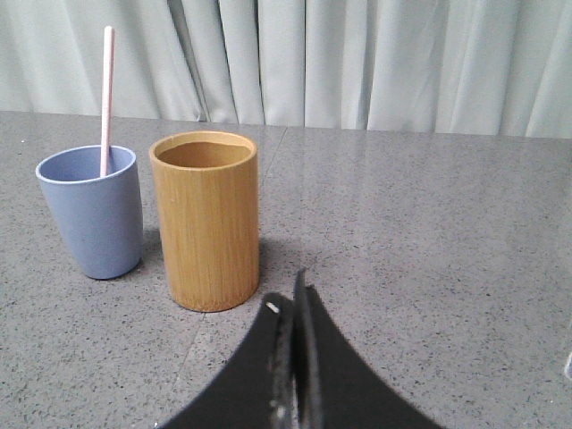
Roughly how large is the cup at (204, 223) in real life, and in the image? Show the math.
Actual size ≈ 15.0 cm
Edges: (202, 131), (206, 311)
Size in the image = √((206 − 202)² + (311 − 131)²) = 180 px
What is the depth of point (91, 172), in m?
0.414
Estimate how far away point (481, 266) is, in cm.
42.2
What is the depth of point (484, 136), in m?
0.730
